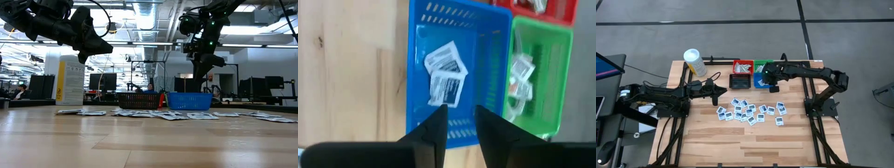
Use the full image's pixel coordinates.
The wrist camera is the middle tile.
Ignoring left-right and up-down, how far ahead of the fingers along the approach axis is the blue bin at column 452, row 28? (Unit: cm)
approximately 11.6 cm
